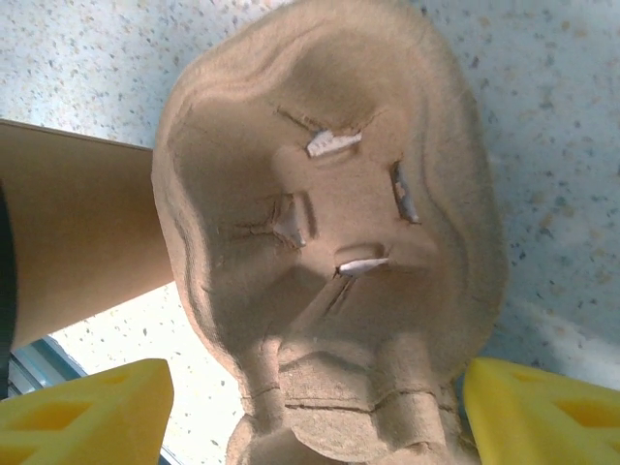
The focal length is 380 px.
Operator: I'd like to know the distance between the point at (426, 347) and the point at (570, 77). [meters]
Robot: 0.083m
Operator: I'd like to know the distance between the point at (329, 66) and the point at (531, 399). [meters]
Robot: 0.090m
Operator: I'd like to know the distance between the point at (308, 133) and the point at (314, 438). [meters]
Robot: 0.102m
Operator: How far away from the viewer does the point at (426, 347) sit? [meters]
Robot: 0.092m
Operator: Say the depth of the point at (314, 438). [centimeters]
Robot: 10.8cm
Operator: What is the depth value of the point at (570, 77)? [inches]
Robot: 4.1in
